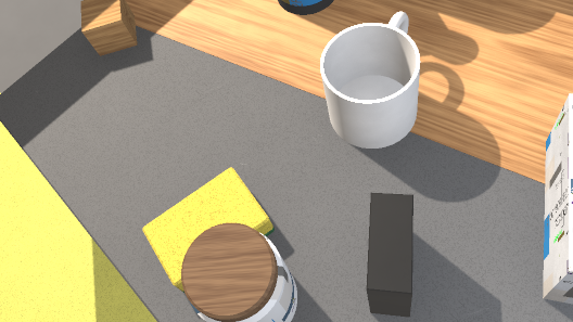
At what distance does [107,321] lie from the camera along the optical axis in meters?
1.18

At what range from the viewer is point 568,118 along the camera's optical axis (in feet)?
1.44

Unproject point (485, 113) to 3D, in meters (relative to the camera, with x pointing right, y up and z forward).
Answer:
(0.177, 0.043, 0.533)

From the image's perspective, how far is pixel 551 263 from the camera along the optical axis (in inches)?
17.41

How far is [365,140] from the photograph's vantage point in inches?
20.55

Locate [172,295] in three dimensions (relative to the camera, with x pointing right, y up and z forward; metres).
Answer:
(-0.101, -0.118, 0.506)

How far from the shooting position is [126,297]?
119.4 cm

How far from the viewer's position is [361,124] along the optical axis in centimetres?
49.6

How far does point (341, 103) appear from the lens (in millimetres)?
479

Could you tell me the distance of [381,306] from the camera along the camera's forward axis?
44.6cm
